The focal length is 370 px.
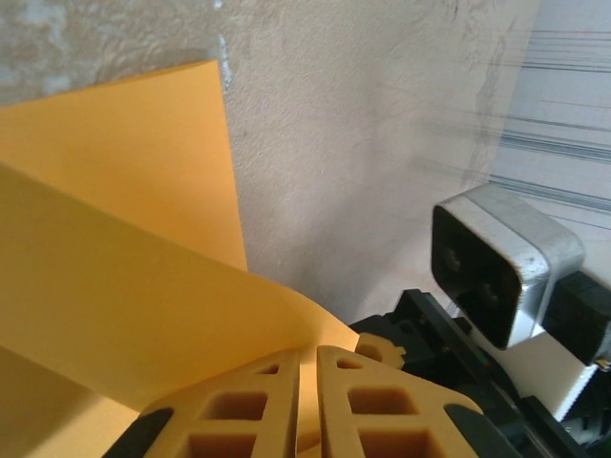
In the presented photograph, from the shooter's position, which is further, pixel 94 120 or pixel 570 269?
pixel 570 269

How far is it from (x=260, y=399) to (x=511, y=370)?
0.12 m

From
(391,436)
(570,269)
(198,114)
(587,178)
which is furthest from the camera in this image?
(587,178)

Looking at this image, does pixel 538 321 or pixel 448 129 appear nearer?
pixel 538 321

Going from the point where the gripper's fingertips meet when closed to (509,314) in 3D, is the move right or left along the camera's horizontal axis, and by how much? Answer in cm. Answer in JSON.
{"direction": "right", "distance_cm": 6.3}

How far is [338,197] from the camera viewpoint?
0.16 metres

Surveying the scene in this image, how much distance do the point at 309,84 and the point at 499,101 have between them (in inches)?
16.23

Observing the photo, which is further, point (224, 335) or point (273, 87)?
point (273, 87)

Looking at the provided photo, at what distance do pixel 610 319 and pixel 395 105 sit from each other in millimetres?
121

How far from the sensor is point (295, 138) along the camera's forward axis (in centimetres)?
11.8

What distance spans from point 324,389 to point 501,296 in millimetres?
72

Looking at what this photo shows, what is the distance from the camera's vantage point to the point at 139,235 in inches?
2.61

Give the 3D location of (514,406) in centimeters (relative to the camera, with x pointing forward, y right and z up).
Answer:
(13.2, 7.6, -6.4)

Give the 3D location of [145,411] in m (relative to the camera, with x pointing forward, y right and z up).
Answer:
(0.063, -0.027, -0.032)

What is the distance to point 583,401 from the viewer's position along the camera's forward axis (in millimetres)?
156

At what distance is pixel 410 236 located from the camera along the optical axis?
274 mm

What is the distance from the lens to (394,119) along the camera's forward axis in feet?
0.60

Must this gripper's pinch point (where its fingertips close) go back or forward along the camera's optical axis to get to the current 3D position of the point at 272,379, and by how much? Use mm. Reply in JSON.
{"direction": "back", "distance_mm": 20}

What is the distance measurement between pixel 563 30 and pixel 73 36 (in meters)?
0.62

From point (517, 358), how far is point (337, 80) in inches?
4.83

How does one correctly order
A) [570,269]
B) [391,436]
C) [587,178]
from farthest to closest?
1. [587,178]
2. [570,269]
3. [391,436]

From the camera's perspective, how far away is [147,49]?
0.07 m

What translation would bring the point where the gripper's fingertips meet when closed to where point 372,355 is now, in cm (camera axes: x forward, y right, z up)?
(5.4, 2.7, -1.7)

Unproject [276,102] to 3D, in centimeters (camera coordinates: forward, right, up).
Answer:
(10.5, -0.7, 3.5)

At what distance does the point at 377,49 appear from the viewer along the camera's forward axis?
14.6cm

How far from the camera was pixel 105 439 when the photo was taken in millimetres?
85

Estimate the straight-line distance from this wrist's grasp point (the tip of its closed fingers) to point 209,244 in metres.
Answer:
0.04
